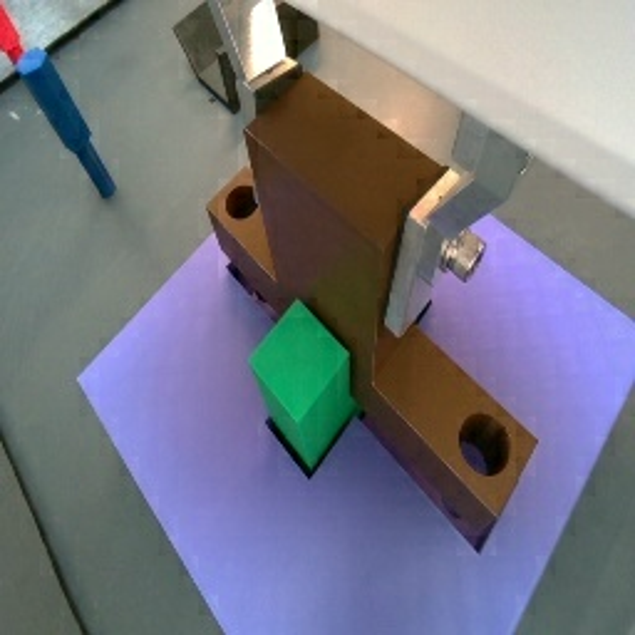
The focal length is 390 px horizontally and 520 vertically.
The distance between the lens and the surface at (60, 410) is 28.2 centimeters.
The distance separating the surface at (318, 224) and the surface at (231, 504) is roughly 11.9 centimeters.
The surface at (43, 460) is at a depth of 26.9 centimeters.
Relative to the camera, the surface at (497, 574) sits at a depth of 17.3 centimeters.
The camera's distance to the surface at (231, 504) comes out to 19.4 centimeters.
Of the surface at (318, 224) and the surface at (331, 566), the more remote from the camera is the surface at (331, 566).
